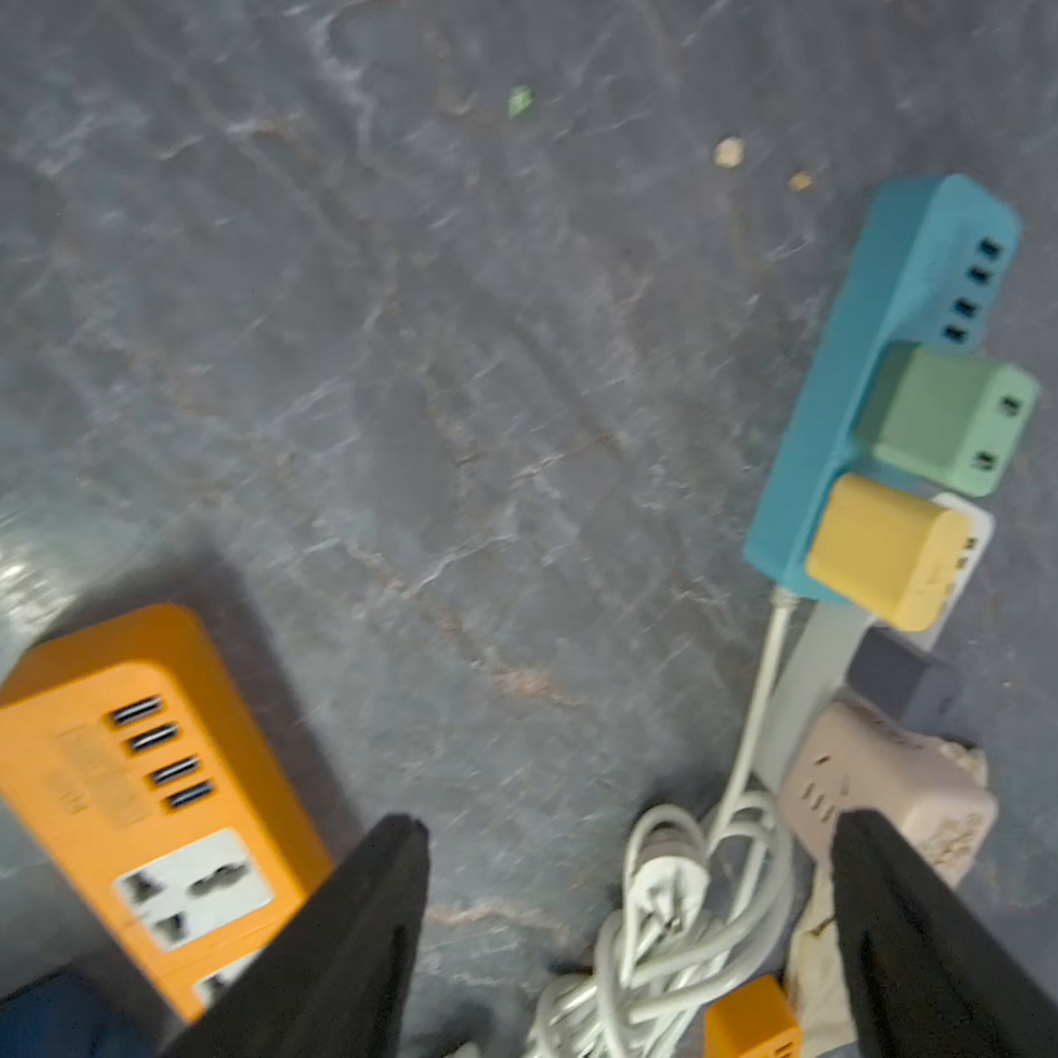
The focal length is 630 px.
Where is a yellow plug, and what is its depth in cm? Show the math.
Location: (886, 553)
Edge pixels: (865, 609), (908, 494)
Apparent size = sqrt((908 - 865)**2 + (609 - 494)**2) = 123 px
Physical size ~ 4.1 cm
Distance = focal length * physical size / apparent size = 630 * 4.1 / 123 = 21.0 cm
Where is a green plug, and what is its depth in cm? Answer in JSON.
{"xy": [948, 405], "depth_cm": 21.0}
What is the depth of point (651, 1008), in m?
0.29
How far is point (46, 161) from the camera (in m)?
0.16
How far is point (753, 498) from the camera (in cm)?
27.6
